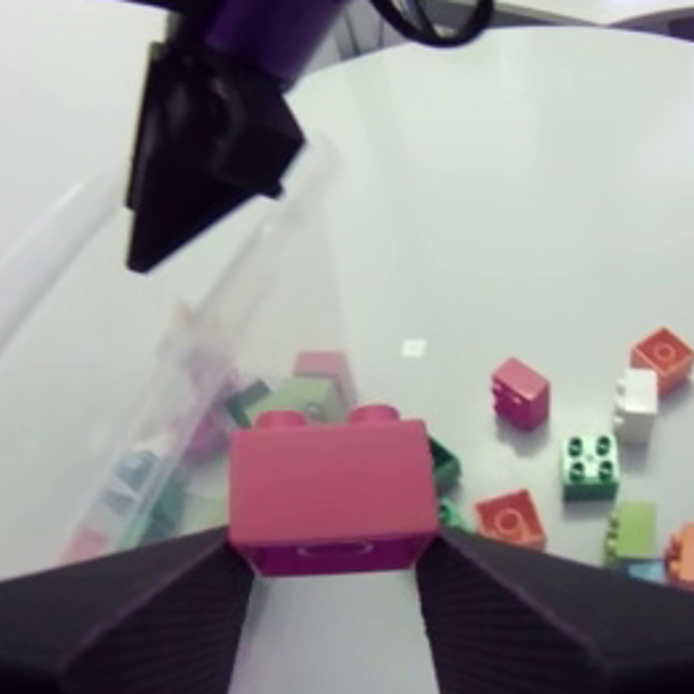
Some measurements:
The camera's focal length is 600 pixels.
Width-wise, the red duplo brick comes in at 1.3in.
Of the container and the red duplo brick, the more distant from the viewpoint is the container.
